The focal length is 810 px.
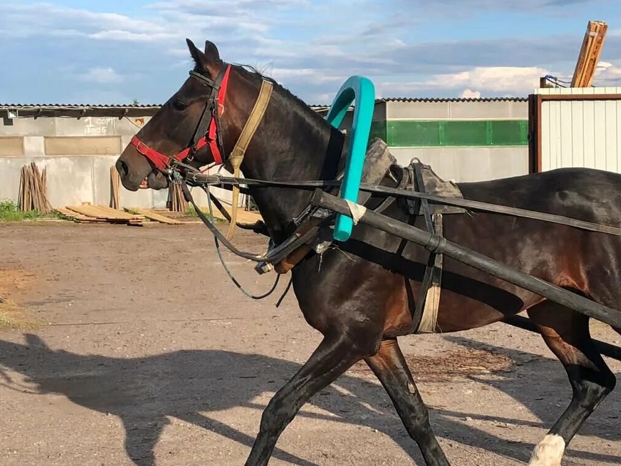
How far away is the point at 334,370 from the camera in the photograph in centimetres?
408

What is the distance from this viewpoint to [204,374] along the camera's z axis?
7.60 meters

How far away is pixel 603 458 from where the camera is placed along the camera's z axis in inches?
203

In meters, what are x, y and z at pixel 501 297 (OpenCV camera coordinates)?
(1.06, 0.36, 4.48)

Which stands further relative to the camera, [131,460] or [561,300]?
[131,460]

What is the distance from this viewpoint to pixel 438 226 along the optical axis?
430 cm

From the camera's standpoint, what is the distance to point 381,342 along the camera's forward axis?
448 centimetres

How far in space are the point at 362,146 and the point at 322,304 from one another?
2.78ft

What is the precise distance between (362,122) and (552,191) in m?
1.37

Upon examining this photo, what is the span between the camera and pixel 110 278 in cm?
1430

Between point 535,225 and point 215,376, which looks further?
point 215,376

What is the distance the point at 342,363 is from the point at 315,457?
1450mm

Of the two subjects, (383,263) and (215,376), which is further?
(215,376)

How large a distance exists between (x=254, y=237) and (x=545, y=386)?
49.5 ft

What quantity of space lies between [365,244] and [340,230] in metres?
0.40

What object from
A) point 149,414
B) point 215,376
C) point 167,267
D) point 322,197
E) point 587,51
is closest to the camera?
point 322,197

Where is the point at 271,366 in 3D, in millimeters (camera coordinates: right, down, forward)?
(-381, 1295, 7844)

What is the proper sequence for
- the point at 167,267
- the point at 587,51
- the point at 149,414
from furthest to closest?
the point at 167,267, the point at 587,51, the point at 149,414

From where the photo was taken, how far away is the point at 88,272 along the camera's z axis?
591 inches

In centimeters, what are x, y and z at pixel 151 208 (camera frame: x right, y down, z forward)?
(-571, -89, 2934)

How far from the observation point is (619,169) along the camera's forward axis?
9663mm

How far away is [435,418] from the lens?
6.15 m

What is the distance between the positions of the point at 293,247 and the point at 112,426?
2.68m
